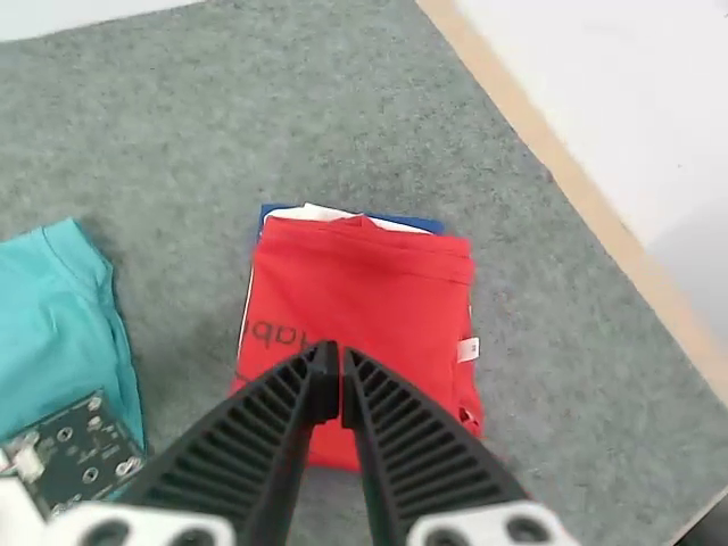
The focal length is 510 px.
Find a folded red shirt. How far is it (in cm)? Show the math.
Location: (364, 296)
Opposite edges: (250, 294), (469, 334)
Size in pixels = sqrt((469 - 250)^2 + (334 - 294)^2) = 223 px
True size: about 14.9 cm
Distance from the camera = focal length * true size / size in pixels = 510 * 14.9 / 223 = 34.1 cm
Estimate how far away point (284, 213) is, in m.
0.37
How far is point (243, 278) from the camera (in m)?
0.38
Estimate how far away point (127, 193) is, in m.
0.39
